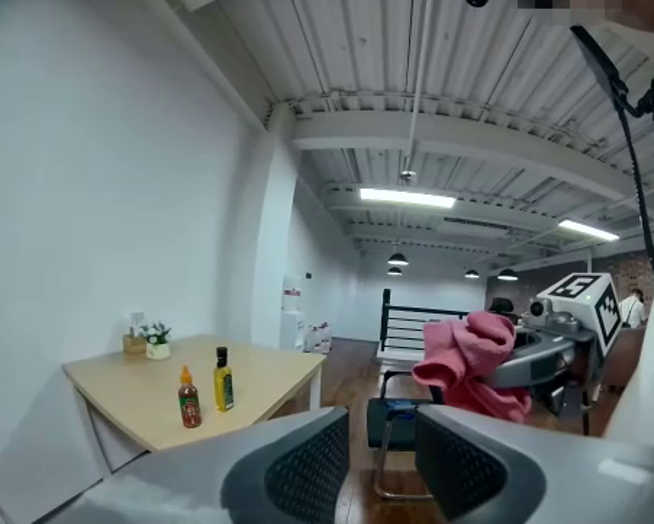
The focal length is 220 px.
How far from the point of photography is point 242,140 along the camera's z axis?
1.89 m

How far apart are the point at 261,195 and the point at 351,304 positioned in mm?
3670

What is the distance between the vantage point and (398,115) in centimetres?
193.9

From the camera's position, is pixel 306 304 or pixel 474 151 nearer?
pixel 474 151

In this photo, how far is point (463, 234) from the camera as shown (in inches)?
161.36

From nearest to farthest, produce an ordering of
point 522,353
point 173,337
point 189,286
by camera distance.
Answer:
point 522,353 < point 173,337 < point 189,286

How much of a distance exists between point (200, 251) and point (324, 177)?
2591 mm

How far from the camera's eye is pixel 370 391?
2238 millimetres

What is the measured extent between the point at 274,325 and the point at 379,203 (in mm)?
2751

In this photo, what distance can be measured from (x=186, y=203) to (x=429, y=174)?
2981mm

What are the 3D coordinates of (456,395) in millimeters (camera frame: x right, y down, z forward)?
(103, 109, 138)

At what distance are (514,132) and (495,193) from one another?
1555 millimetres

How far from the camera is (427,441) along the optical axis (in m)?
0.08

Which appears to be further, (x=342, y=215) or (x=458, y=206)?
(x=342, y=215)

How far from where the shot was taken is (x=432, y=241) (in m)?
4.54

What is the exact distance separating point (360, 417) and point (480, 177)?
134.46 inches

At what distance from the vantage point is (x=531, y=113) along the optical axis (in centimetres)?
133.5

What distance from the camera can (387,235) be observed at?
4.85 metres

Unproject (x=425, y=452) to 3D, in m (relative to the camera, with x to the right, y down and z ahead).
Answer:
(0.047, 0.097, 0.079)

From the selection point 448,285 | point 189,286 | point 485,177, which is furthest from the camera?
point 448,285

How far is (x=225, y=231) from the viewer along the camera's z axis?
1.82m

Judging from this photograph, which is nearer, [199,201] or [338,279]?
[199,201]

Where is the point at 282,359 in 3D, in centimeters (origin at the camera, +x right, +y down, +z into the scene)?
(-26.6, 53.5, 116.1)
